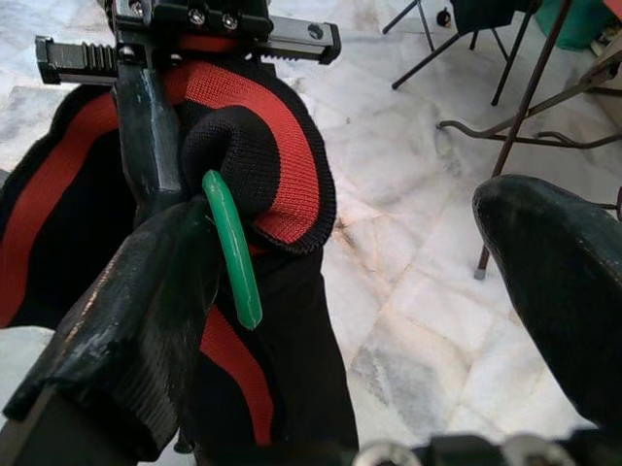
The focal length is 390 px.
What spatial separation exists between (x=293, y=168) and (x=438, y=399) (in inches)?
34.50

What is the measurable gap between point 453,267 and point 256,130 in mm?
999

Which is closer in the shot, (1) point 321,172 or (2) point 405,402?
(1) point 321,172

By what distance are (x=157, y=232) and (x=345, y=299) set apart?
0.88m

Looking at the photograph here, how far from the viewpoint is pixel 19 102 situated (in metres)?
1.13

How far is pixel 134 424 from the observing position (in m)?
0.07

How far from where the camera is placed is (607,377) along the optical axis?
0.06 meters

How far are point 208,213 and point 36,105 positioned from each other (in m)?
1.36

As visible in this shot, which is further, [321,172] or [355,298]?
[355,298]

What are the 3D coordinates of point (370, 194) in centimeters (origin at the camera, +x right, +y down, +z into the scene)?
(16.9, -9.9, 110.5)

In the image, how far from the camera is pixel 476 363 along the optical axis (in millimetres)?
893

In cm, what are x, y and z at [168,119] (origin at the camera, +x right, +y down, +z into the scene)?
(-4.3, -3.3, 11.5)

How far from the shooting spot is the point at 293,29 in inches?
5.71

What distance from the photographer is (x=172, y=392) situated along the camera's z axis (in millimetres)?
68

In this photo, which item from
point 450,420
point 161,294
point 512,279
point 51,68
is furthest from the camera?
point 450,420

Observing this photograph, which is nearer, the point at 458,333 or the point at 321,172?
the point at 321,172

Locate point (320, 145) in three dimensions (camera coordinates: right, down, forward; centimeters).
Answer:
(0.3, -2.5, 11.7)

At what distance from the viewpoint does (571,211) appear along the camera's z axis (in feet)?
0.23

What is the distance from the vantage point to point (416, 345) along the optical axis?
0.90 metres

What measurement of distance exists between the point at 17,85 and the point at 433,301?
1359mm

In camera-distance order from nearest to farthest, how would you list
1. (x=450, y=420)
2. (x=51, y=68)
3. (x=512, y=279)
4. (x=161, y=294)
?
(x=161, y=294) → (x=512, y=279) → (x=51, y=68) → (x=450, y=420)

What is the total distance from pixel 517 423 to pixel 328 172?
0.96 metres

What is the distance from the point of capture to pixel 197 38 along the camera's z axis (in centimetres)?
12.6
